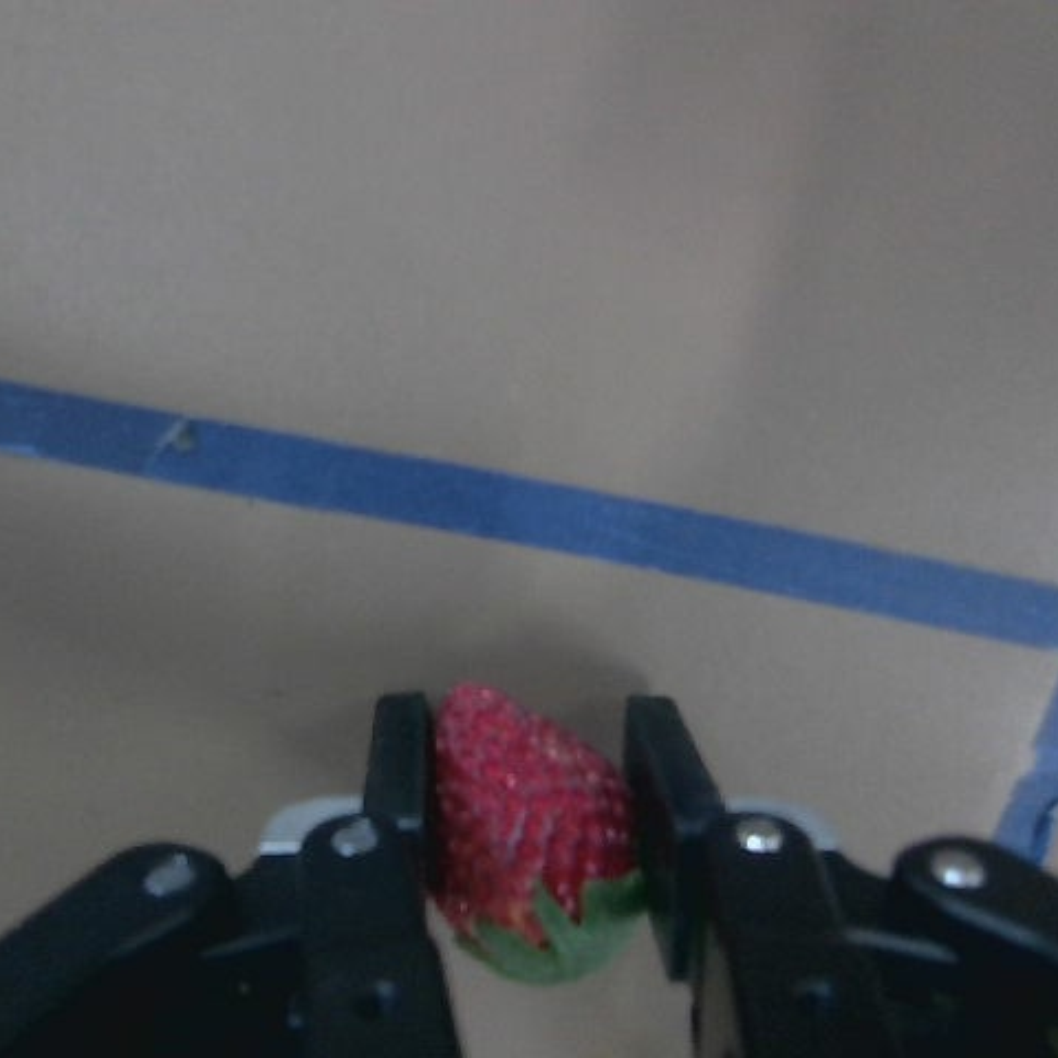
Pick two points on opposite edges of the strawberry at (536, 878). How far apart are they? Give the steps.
Physical span ≈ 3.4 cm
Opposite edges: (533, 982), (542, 717)
Span in pixels = sqrt((542 - 533)^2 + (982 - 717)^2) = 265 px
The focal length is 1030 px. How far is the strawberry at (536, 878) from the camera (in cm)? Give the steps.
Depth = focal length * physical span / span in pixels = 1030 * 3.4 / 265 = 13.2 cm
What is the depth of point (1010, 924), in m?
0.096
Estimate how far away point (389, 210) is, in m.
0.131
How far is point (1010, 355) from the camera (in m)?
0.139
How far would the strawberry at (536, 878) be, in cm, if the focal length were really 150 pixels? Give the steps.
Depth = focal length * physical span / span in pixels = 150 * 3.4 / 265 = 1.9 cm
